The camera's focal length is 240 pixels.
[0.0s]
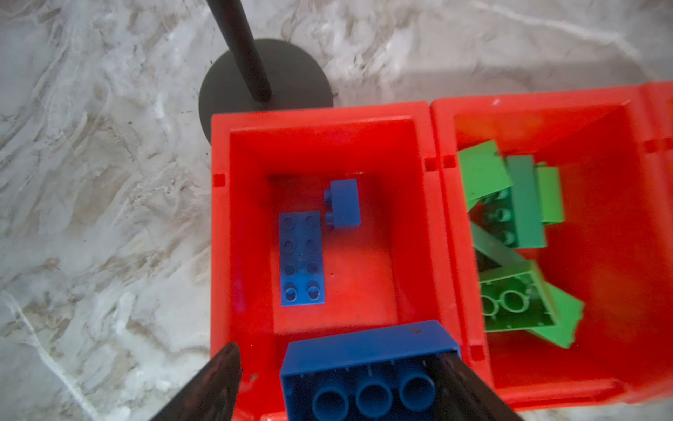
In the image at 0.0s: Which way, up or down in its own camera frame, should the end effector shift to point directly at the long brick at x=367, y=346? up
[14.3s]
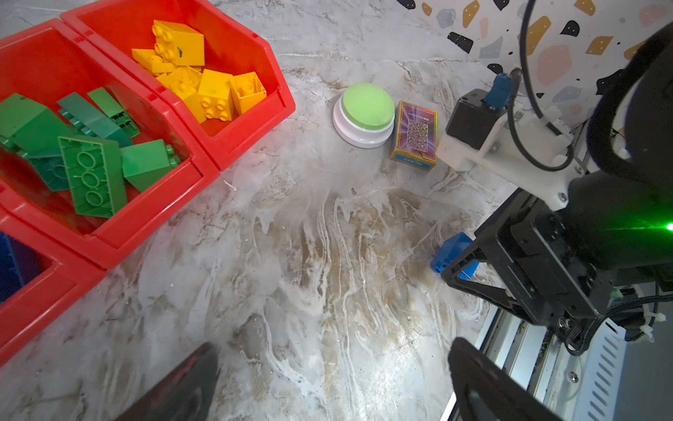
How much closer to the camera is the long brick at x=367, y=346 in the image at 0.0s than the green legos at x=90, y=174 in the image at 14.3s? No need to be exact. 121 mm
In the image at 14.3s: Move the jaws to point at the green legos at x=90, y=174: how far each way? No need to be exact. 208 mm left, 30 mm up
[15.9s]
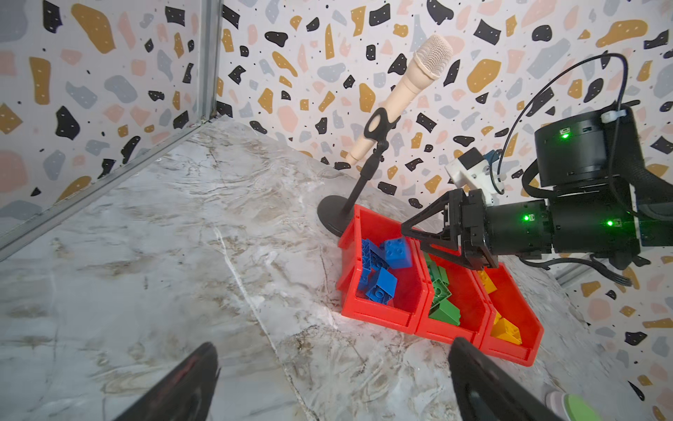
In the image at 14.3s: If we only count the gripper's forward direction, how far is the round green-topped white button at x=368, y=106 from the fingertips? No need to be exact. 273 mm
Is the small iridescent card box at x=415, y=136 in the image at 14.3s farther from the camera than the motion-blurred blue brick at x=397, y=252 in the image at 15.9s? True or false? false
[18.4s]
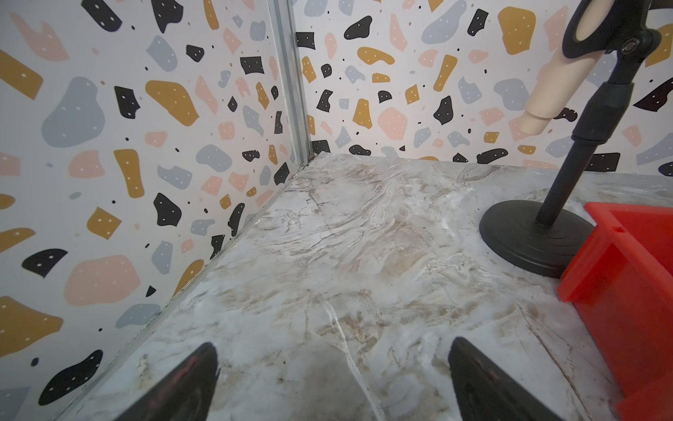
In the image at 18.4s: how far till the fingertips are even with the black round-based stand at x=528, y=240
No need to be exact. 155 mm
